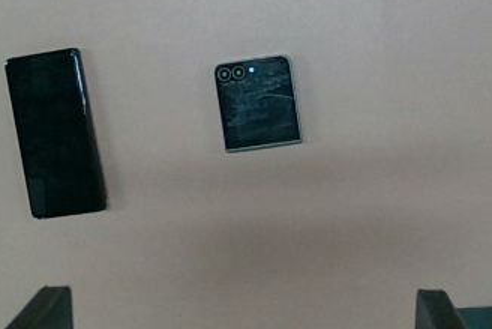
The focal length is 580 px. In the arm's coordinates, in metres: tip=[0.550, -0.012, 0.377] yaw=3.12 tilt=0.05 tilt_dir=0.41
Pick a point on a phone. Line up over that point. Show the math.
Phone: at (45, 83)
Going straight down, the gripper lands at: (291, 104)
Gap right in the picture ≈ -0.233 m
Gap up in the picture ≈ 0.023 m
Picture right, in the arm's axes = (cos(yaw), sin(yaw)) = (cos(3.12), sin(3.12)) = (-1.000, 0.022)
Picture up, in the arm's axes = (-sin(yaw), cos(yaw)) = (-0.022, -1.000)
Move = gap right * picture right + gap up * picture up = -0.233 * (-1.000, 0.022) + 0.023 * (-0.022, -1.000) = (0.232, -0.028) m
Goal = tip + move = (0.550, -0.012) + (0.232, -0.028) = (0.782, -0.040) m
Length of the move = sqrt(0.232^2 + (-0.028)^2) = 0.234 m
Lined up to begin with (within 0.02 m)? 0.234 >= 0.02, so no
